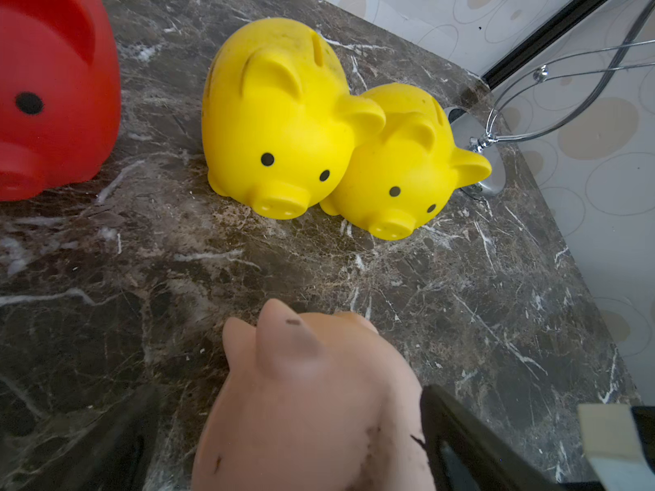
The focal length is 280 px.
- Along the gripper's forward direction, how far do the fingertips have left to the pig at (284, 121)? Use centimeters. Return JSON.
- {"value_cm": 9}
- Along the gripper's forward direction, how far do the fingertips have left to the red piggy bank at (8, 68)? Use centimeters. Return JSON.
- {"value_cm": 4}
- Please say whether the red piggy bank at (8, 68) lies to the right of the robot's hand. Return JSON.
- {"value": false}
